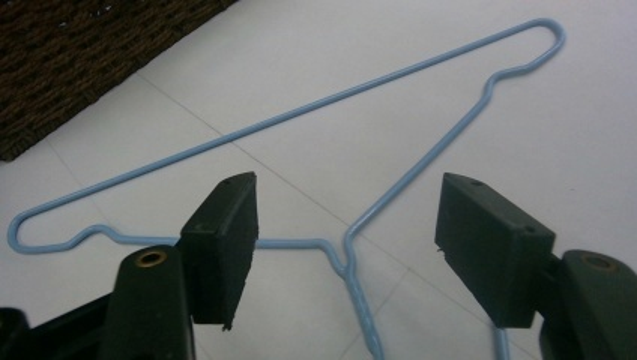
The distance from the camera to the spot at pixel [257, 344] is 151 millimeters.
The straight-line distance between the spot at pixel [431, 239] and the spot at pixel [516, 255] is 97 millimeters.
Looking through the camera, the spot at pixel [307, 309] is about 155 millimeters away.
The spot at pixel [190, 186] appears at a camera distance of 211 millimeters.
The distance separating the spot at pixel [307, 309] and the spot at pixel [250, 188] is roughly 88 millimeters.
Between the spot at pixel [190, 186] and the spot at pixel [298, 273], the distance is 96 millimeters.
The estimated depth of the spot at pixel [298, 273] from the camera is 166 millimeters.
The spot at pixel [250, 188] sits 93 millimeters from the camera.
